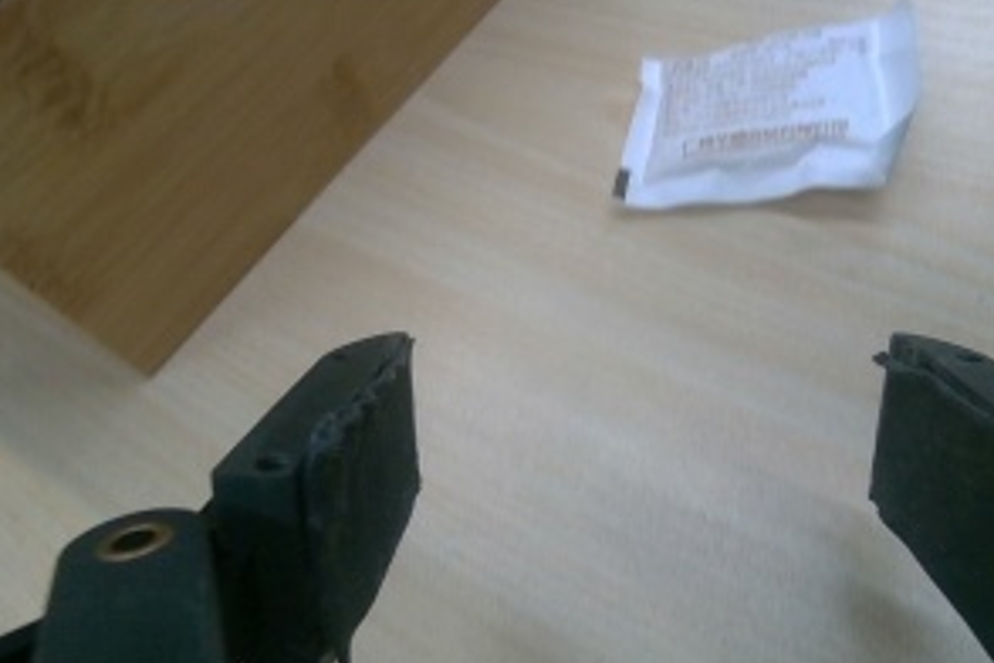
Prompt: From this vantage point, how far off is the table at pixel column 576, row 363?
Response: 15.1 centimeters

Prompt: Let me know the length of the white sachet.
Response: 6.4 centimeters

